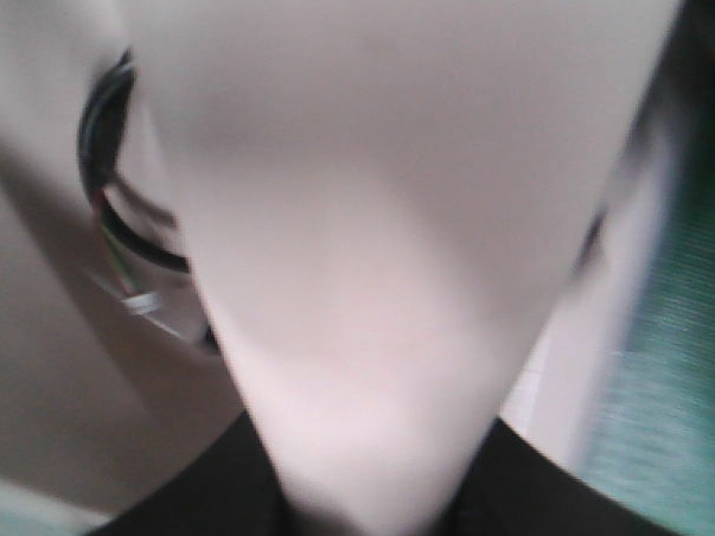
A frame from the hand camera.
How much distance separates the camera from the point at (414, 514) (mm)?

76

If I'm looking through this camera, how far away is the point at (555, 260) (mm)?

65

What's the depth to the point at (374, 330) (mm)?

64

